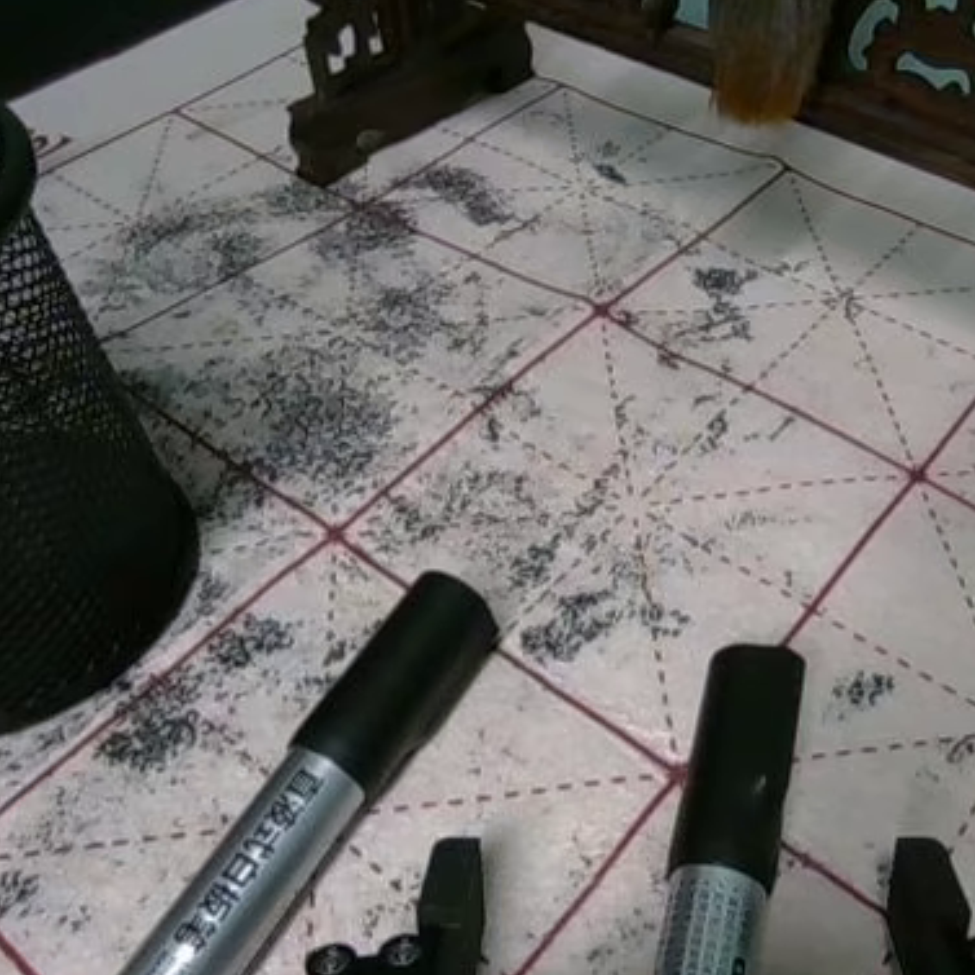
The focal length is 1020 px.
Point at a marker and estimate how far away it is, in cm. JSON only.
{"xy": [280, 839], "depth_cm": 17.7}
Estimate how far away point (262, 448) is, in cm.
25.6
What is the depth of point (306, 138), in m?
0.325
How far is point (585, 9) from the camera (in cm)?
28.4
